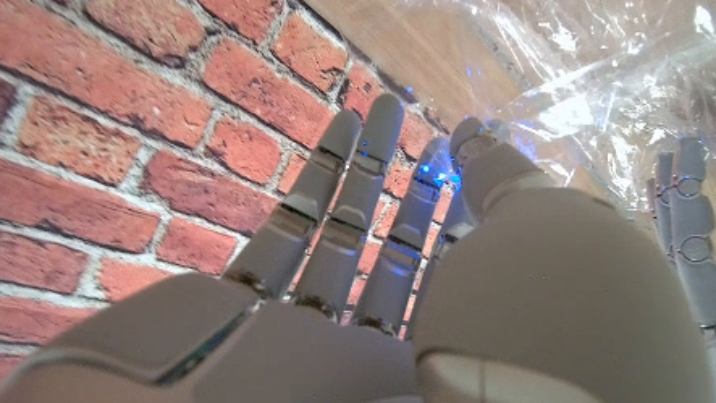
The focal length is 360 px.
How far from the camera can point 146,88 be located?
420 mm

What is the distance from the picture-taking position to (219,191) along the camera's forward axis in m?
0.49

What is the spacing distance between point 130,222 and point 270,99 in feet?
0.69

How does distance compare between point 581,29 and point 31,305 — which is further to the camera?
point 31,305

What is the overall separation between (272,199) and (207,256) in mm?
109

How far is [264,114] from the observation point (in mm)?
481

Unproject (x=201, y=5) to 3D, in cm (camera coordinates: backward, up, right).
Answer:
(-42.1, 18.6, -16.0)

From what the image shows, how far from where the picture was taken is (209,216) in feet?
1.61

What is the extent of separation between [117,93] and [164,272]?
20.0 cm

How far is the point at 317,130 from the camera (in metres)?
0.52

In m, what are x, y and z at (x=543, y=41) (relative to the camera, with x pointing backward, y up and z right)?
(-0.221, 0.091, 0.116)

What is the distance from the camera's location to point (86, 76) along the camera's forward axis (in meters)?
0.40

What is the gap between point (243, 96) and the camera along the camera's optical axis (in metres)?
0.46

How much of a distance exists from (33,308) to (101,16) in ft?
0.98

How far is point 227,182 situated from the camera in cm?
48.6

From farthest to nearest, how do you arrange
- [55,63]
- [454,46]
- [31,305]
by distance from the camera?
[31,305], [55,63], [454,46]

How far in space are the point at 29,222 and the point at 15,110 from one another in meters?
0.10

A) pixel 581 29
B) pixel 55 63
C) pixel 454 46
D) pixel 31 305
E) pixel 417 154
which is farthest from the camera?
pixel 417 154

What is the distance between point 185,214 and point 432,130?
1.270 feet

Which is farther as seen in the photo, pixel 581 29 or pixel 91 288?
pixel 91 288

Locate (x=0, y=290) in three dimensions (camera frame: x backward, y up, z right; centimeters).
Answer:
(-42.1, -9.0, -37.3)

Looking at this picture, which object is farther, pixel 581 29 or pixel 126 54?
pixel 126 54

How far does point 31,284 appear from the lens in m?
0.43
